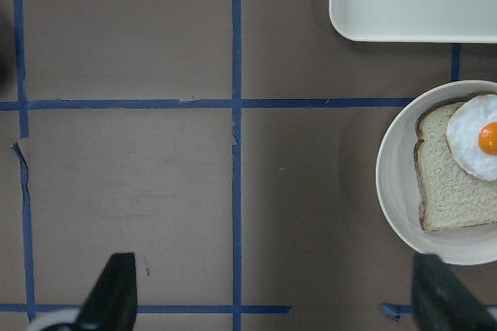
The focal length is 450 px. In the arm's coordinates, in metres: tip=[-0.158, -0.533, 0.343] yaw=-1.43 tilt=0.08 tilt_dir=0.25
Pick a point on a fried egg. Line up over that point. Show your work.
Fried egg: pixel (490, 133)
Where the gripper would land: (252, 143)
Offset right in the image ≈ 0.247 m
Offset up in the image ≈ 0.009 m
Image right, in the arm's axes = (cos(yaw), sin(yaw)) = (cos(-1.43), sin(-1.43)) = (0.140, -0.990)
Image up, in the arm's axes = (-sin(yaw), cos(yaw)) = (0.990, 0.140)
Move = offset right × image right + offset up × image up = 0.247 × (0.140, -0.990) + 0.009 × (0.990, 0.140) = (0.043, -0.243) m
New position = tip + move = (-0.158, -0.533) + (0.043, -0.243) = (-0.115, -0.776) m
Length of the move = √(0.043² + (-0.243)²) = 0.247 m
Lined up before the move (within 0.02 m)? 0.247 ≥ 0.02, so no
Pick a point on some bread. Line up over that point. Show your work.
Bread: pixel (458, 200)
Where the gripper would land: (252, 143)
Offset right in the image ≈ 0.219 m
Offset up in the image ≈ -0.063 m
Image right, in the arm's axes = (cos(yaw), sin(yaw)) = (cos(-1.43), sin(-1.43)) = (0.140, -0.990)
Image up, in the arm's axes = (-sin(yaw), cos(yaw)) = (0.990, 0.140)
Move = offset right × image right + offset up × image up = 0.219 × (0.140, -0.990) + (-0.063) × (0.990, 0.140) = (-0.032, -0.226) m
New position = tip + move = (-0.158, -0.533) + (-0.032, -0.226) = (-0.190, -0.759) m
Length of the move = √((-0.032)² + (-0.226)²) = 0.228 m
Lined up before the move (within 0.02 m)? 0.228 ≥ 0.02, so no
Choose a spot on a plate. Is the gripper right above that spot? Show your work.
Plate: pixel (479, 244)
Where the gripper would land: (252, 143)
Offset right in the image ≈ 0.245 m
Offset up in the image ≈ -0.114 m
Image right, in the arm's axes = (cos(yaw), sin(yaw)) = (cos(-1.43), sin(-1.43)) = (0.140, -0.990)
Image up, in the arm's axes = (-sin(yaw), cos(yaw)) = (0.990, 0.140)
Move = offset right × image right + offset up × image up = 0.245 × (0.140, -0.990) + (-0.114) × (0.990, 0.140) = (-0.079, -0.259) m
New position = tip + move = (-0.158, -0.533) + (-0.079, -0.259) = (-0.237, -0.792) m
Length of the move = √((-0.079)² + (-0.259)²) = 0.271 m
Lined up (within 0.02 m)? 0.271 ≥ 0.02, so no
